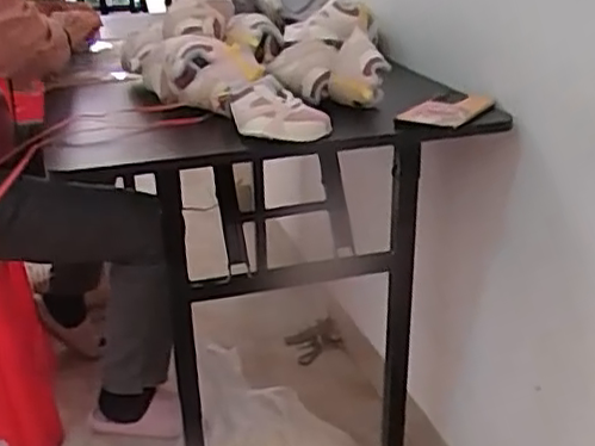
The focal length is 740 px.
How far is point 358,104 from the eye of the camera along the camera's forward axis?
1057 millimetres

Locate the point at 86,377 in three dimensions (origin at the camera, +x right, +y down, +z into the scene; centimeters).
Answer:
(-50.9, 37.3, 180.1)

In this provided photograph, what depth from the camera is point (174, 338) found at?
126.3cm

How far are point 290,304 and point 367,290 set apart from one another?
0.220 meters

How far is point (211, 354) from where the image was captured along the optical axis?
4.972 ft

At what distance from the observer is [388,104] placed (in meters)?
1.062

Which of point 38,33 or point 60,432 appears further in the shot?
point 60,432

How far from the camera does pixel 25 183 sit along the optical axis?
4.376 feet

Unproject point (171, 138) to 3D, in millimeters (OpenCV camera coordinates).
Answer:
(-164, -109, 967)

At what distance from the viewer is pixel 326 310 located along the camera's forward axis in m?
1.849

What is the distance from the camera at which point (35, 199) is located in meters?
1.336

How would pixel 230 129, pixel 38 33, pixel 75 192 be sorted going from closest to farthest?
1. pixel 230 129
2. pixel 38 33
3. pixel 75 192

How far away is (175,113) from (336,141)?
0.250 m

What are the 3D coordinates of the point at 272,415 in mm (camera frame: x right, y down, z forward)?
(-46, 358, 1385)

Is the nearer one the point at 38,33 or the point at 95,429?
the point at 38,33

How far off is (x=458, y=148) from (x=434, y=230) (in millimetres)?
201

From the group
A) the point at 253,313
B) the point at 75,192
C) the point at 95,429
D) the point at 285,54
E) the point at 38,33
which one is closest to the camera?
the point at 285,54

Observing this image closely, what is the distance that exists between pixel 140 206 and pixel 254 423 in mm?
469

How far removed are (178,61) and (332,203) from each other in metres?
0.338

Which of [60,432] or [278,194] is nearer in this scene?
[278,194]

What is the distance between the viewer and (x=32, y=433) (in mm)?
1472

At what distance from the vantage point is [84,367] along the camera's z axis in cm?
180.3

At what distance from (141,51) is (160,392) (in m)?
0.718
